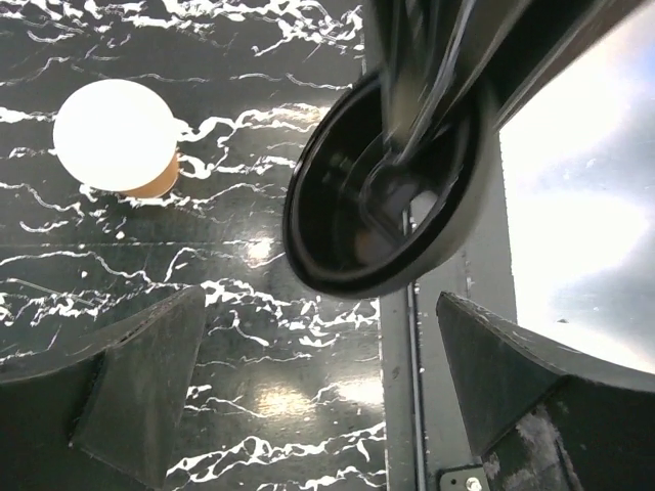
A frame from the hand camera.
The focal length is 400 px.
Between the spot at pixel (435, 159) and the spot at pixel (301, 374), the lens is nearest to the spot at pixel (435, 159).
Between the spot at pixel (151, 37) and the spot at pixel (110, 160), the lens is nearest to the spot at pixel (110, 160).
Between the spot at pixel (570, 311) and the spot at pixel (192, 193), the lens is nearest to the spot at pixel (192, 193).
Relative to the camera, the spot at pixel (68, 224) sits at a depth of 37.9 centimetres.
